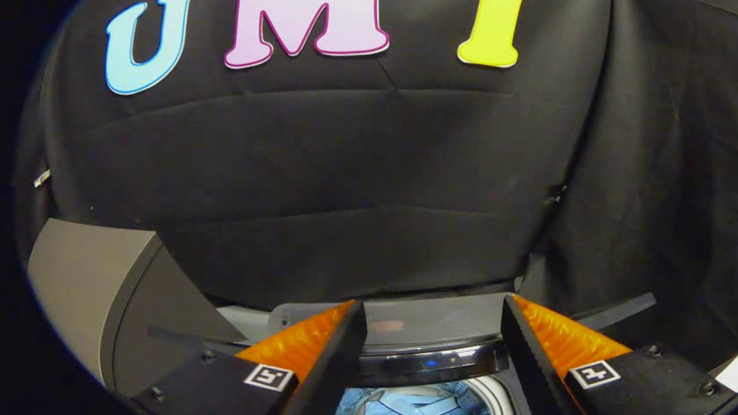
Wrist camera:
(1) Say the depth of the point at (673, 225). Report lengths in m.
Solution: From where the picture was taken, the point at (673, 225) is about 0.375 m away.
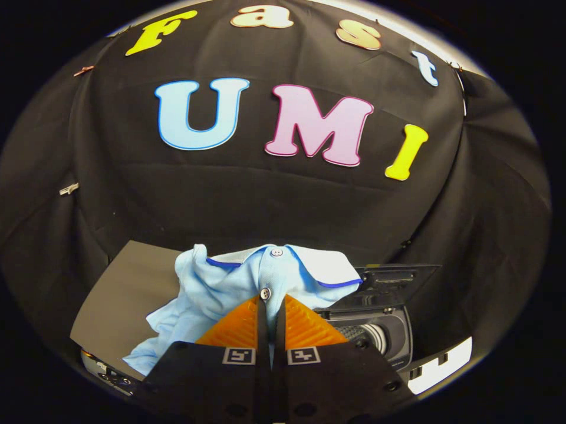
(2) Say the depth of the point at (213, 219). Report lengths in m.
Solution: From where the picture was taken, the point at (213, 219) is about 0.775 m away.
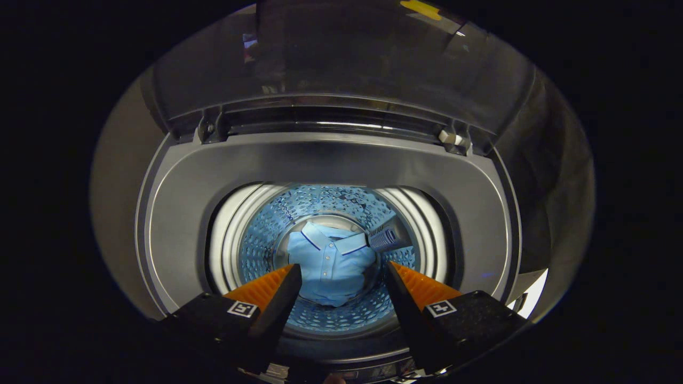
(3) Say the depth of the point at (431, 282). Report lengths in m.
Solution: From where the picture was taken, the point at (431, 282) is about 0.104 m away.
